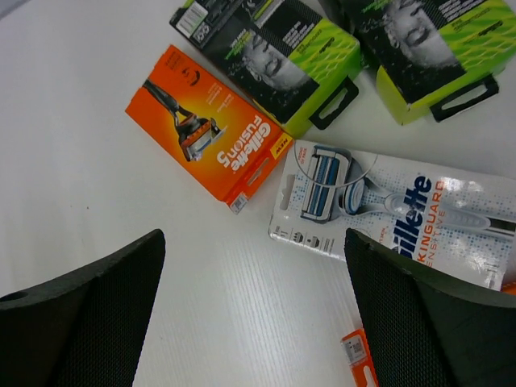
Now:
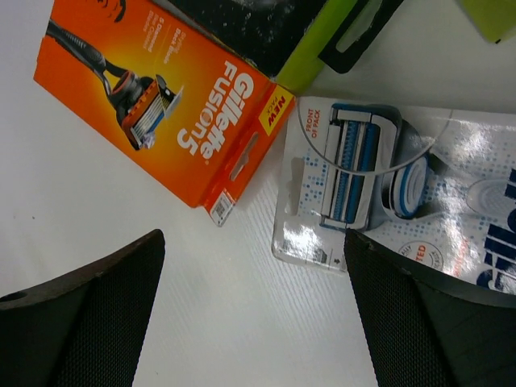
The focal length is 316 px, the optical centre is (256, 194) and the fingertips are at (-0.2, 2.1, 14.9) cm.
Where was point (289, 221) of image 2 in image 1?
[281, 213]
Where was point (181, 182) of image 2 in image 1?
[214, 184]
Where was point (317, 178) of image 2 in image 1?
[301, 187]
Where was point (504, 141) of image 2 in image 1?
[403, 173]
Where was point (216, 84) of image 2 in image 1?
[247, 127]
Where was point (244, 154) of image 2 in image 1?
[258, 170]
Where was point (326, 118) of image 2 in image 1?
[310, 153]
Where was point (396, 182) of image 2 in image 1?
[347, 192]
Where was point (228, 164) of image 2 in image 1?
[247, 176]
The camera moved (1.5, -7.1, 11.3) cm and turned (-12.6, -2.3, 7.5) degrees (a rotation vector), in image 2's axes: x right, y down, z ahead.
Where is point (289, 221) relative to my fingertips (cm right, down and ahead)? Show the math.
Same point in image 1: (281, 213)
Lens distortion: small
Without the rotation = (281, 213) rotated by (12.6, 2.3, -7.5) degrees = (292, 139)
Parallax in y = 139 - 221 = -82 px
Pixels from centre = 139 - 194 = -55 px
Depth = (focal length · move down - pixels from centre · move ahead) / parallax = (316 · (-7.1) - (-55) · 11.3) / (-82) = (-2243.6 - (-621.5)) / (-82) = -1622.1 / (-82) = 19.8 cm
Right of the camera = (x - centre x) · depth / focal length = (289 - 256) · 19.8 / 316 = 2.1 cm
Down from the camera = (y - centre y) · depth / focal length = (221 - 194) · 19.8 / 316 = 1.7 cm
From the fingertips = (right, down, depth) - fingertips = (2.1, 1.7, 19.8) - (-0.2, 2.1, 14.9) = (2.3, -0.4, 4.9) cm
Between the fingers? no
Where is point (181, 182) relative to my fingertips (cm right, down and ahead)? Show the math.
Same point in image 1: (214, 184)
Lens distortion: small
Without the rotation = (214, 184) rotated by (12.6, 2.3, -7.5) degrees = (220, 118)
Parallax in y = 118 - 182 = -64 px
Pixels from centre = 118 - 194 = -76 px
Depth = (focal length · move down - pixels from centre · move ahead) / parallax = (316 · (-7.1) - (-76) · 11.3) / (-64) = (-2243.6 - (-858.8)) / (-64) = -1384.8 / (-64) = 21.6 cm
Right of the camera = (x - centre x) · depth / focal length = (181 - 256) · 21.6 / 316 = -5.1 cm
Down from the camera = (y - centre y) · depth / focal length = (182 - 194) · 21.6 / 316 = -0.8 cm
From the fingertips = (right, down, depth) - fingertips = (-5.1, -0.8, 21.6) - (-0.2, 2.1, 14.9) = (-4.9, -2.9, 6.7) cm
Between the fingers? no
